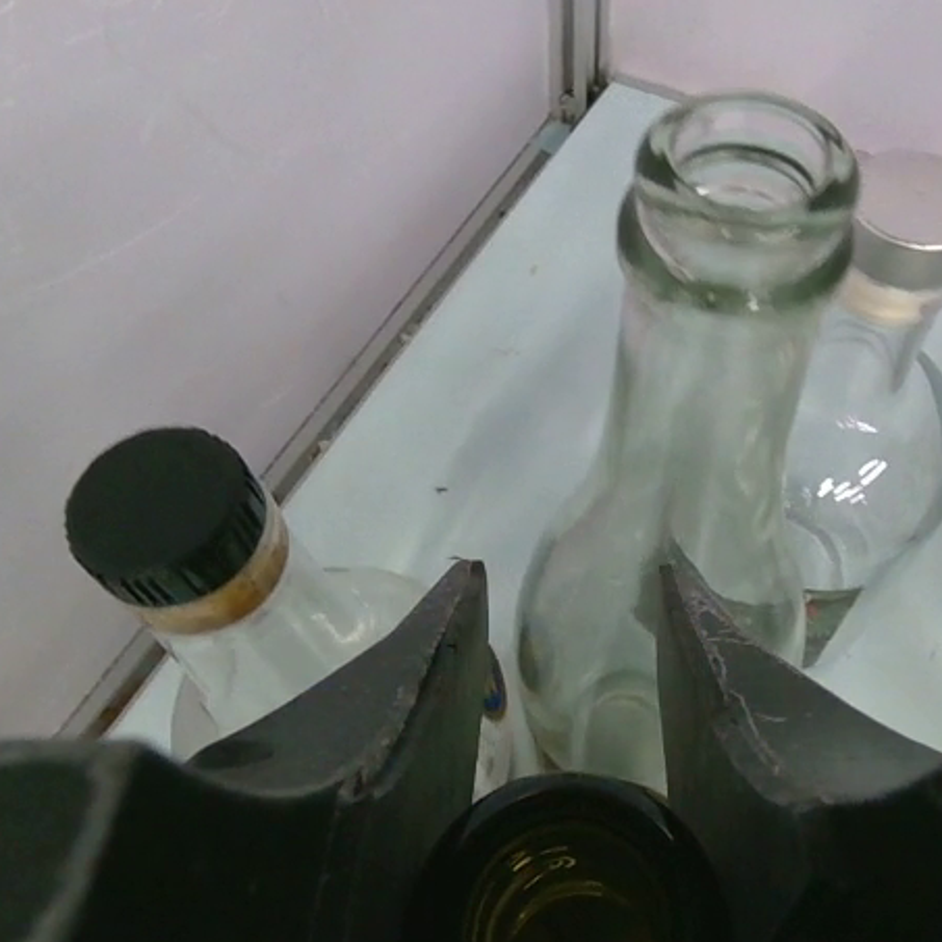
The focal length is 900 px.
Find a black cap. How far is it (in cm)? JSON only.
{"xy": [165, 510], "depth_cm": 13.7}
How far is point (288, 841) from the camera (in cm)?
4.6
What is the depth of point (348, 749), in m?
0.075
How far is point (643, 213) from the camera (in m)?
0.115
